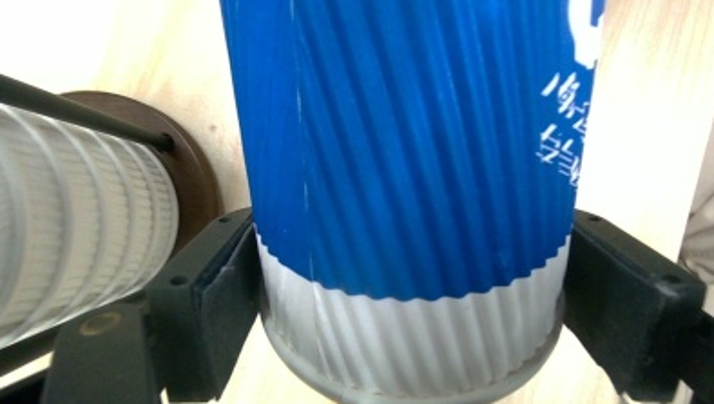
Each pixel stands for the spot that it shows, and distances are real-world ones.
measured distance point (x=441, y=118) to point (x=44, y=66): 21.8 centimeters.
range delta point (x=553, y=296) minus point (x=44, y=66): -12.4 centimeters.
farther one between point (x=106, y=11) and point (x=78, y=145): Point (x=106, y=11).
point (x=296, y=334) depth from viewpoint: 6.5 centimeters.
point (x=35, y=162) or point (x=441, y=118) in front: Point (x=441, y=118).
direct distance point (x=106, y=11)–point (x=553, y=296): 22.3 centimeters.
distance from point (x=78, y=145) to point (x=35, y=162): 2.2 centimeters.
